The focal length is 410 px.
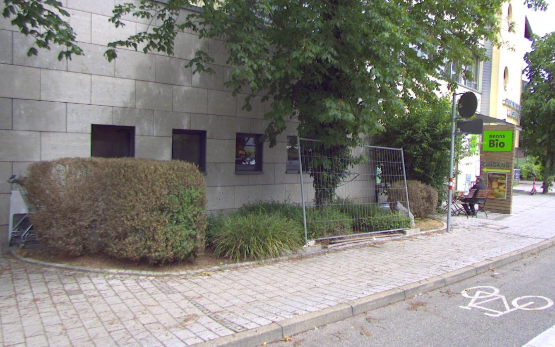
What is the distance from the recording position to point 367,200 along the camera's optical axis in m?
12.7

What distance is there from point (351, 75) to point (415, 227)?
3836mm

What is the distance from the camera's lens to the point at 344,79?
7.77 metres

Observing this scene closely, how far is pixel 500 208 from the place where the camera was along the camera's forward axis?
1437 centimetres

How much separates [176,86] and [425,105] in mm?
7009

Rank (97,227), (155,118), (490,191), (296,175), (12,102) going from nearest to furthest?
(97,227)
(12,102)
(155,118)
(296,175)
(490,191)

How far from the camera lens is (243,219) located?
7.04m

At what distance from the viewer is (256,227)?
6.86 m

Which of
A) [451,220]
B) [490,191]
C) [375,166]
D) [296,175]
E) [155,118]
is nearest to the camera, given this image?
[155,118]

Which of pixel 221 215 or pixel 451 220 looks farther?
pixel 451 220

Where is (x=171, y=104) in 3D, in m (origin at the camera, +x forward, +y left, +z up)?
(8.16, 2.14, 1.34)

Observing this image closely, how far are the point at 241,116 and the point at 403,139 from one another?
5.05 meters

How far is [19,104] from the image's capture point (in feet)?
21.7

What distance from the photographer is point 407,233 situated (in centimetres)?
907

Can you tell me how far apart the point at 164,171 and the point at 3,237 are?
10.8 feet

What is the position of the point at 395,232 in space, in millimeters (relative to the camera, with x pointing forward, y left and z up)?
(9349, -2654, -1268)

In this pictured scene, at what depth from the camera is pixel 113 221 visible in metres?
5.52

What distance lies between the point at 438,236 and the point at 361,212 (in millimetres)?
1806

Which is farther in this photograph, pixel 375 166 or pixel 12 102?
pixel 375 166

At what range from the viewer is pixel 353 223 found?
8.22 metres

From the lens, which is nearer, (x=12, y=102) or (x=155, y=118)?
(x=12, y=102)

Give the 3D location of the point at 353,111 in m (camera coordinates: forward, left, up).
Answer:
(7.05, -1.29, 1.02)

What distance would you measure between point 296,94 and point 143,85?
3010mm
